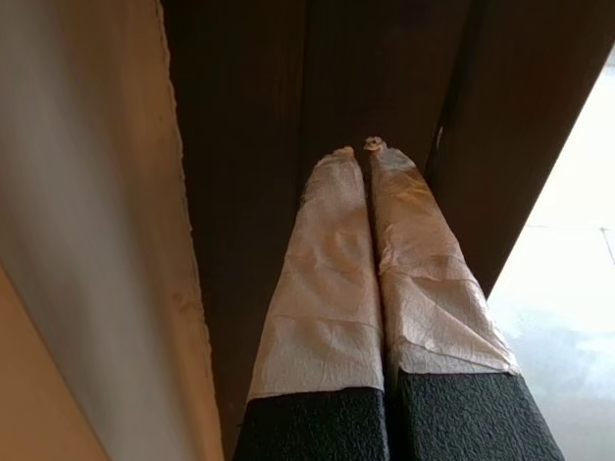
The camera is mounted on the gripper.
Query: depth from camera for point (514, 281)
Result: 131 centimeters
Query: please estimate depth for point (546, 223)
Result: 141 centimeters
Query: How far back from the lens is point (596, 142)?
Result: 158 centimeters
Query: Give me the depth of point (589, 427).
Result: 115 centimeters
